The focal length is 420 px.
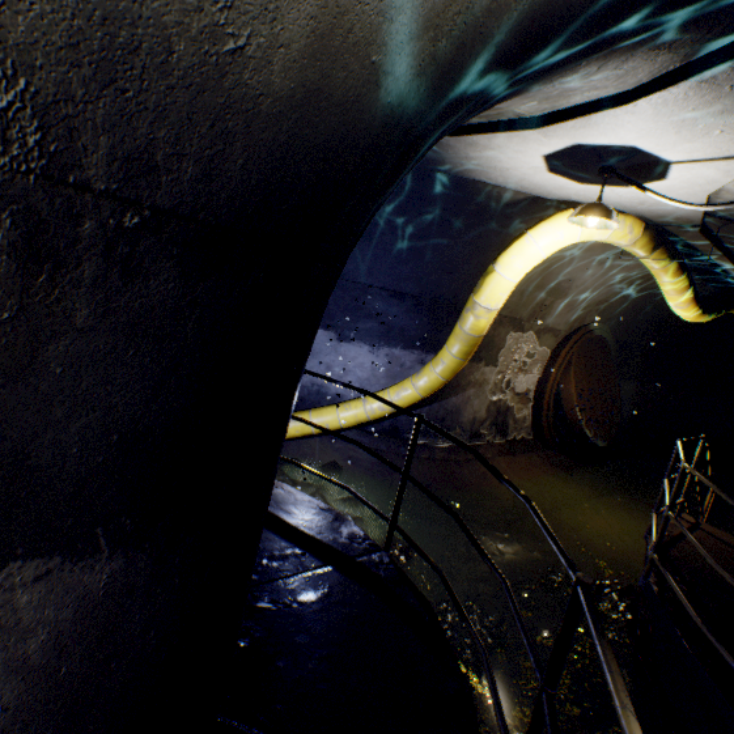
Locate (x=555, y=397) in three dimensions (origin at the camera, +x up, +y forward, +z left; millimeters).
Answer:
(-804, 11340, -5130)

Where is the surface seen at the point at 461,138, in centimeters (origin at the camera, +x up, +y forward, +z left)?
(217, 386, -90)

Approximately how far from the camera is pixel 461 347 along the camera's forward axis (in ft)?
19.6

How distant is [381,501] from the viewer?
6359mm

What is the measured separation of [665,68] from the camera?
239 cm

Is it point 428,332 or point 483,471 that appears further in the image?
point 483,471

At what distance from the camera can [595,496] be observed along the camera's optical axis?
8757 millimetres

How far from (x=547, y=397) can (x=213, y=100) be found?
9105mm

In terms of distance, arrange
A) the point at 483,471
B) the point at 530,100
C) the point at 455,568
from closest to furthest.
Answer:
the point at 530,100 < the point at 455,568 < the point at 483,471

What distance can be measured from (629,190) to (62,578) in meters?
5.21

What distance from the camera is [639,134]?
9.95 ft

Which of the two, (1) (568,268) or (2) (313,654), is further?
(1) (568,268)

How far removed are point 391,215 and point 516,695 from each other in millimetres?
5765

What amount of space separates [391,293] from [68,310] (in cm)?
624

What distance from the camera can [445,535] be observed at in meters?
6.09

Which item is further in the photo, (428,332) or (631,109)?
(428,332)

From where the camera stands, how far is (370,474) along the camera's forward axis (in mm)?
6956

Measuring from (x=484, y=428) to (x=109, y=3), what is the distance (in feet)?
27.1

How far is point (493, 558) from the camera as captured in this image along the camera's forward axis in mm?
5816

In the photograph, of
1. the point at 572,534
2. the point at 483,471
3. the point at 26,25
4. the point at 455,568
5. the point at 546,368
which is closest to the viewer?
the point at 26,25

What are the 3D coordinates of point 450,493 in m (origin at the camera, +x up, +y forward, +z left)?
(-2.09, 7.03, -1.40)

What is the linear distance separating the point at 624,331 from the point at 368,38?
447 inches

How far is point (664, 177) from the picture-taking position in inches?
145
